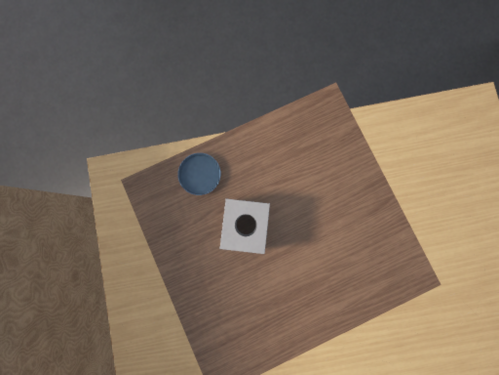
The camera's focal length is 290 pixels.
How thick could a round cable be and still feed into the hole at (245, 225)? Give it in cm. approx. 3 cm
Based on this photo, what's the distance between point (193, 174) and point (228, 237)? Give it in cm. approx. 14 cm
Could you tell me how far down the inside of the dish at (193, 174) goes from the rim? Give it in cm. approx. 1 cm
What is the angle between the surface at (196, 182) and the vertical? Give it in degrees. approx. 90 degrees
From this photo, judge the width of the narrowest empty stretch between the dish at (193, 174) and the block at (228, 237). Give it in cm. approx. 3 cm
